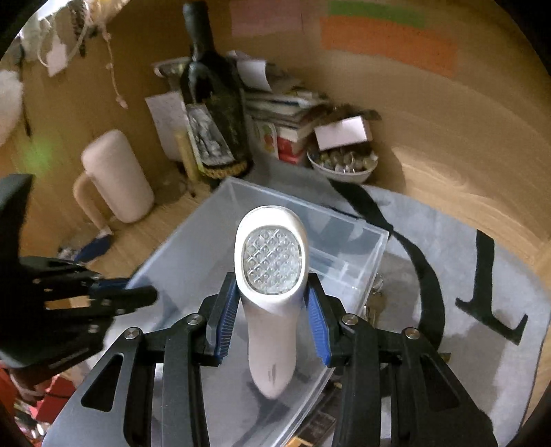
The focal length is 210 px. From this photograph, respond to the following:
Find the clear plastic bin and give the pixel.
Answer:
[193, 261]

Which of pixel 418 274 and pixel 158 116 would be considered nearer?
pixel 418 274

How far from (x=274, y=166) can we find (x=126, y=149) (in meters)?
0.229

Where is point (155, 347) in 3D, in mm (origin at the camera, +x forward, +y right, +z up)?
(63, -44, -46)

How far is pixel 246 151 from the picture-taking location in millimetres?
276

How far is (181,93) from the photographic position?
0.206 meters

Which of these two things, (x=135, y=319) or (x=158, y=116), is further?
(x=158, y=116)

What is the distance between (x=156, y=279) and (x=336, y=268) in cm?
17.4

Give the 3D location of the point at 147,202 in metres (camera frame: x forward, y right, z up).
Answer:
(0.317, -0.207, 0.042)

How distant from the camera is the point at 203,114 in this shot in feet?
0.692

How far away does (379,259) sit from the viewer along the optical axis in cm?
13.9

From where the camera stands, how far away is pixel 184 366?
52 mm

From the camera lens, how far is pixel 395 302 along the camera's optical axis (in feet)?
0.594

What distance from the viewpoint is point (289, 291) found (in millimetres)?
103

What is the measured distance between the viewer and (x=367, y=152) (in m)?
0.278

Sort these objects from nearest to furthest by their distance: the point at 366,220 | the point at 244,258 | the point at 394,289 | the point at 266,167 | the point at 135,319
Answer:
1. the point at 244,258
2. the point at 135,319
3. the point at 394,289
4. the point at 366,220
5. the point at 266,167

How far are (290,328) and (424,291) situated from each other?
174 mm

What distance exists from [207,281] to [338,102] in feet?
1.067
